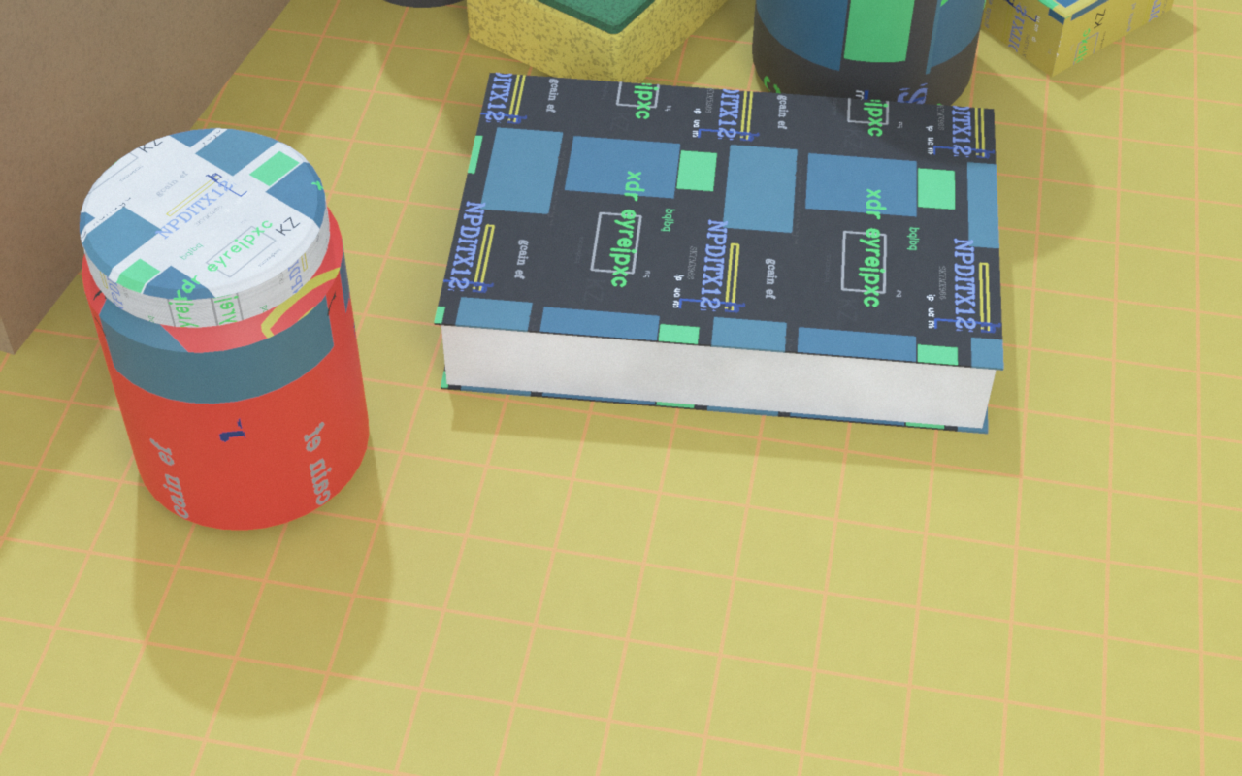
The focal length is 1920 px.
what depth is the book seen at 728,253 at
(in cm) -> About 63.3 cm.
Is the surface at 803,274 more than 45 cm from where the picture was taken? -> Yep.
Under 100 cm from the camera, the jar seen at 226,326? -> Yep.
What distance separates the surface at 717,275 from the camera, in cm? -> That's 62.6 cm.
Give an estimate of the distance between the book seen at 728,253 and the jar seen at 226,326. (in cm) -> They're about 17.9 cm apart.
How far off is the surface at 109,395 from whoever took this picture, in cm? -> 63.4 cm, roughly.
the depth at the surface at 616,374, in cm? -> It's about 62.4 cm away.
